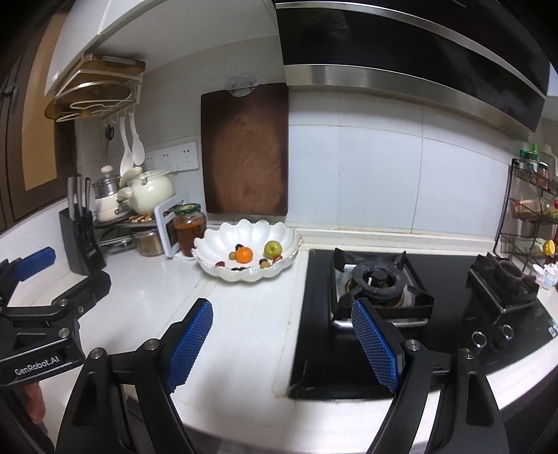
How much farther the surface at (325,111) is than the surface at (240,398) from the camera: 27.2 centimeters.
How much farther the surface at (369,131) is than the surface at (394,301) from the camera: 14.0 centimeters.
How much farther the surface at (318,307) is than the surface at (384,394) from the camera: 18.7 centimeters.
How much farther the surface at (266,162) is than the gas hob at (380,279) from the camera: 17.5 centimeters.
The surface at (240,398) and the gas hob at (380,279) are 33.7 centimeters apart.
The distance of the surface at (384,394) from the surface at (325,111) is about 64.4 centimeters.
